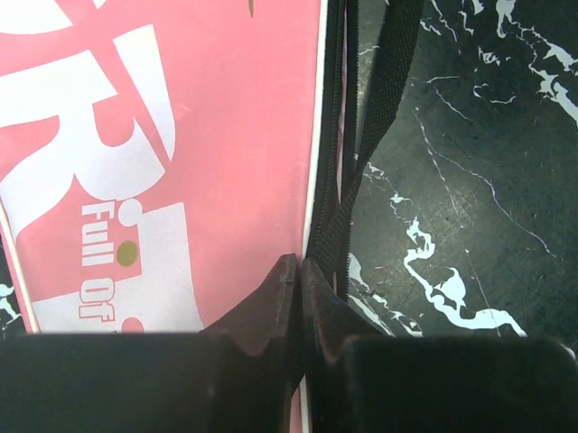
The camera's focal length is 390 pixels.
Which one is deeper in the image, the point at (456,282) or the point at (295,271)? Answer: the point at (456,282)
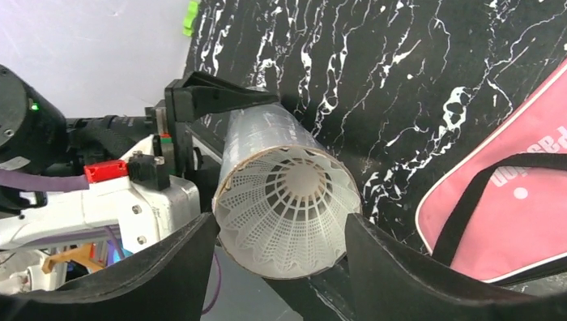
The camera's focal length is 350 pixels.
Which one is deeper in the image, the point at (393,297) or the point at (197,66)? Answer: the point at (197,66)
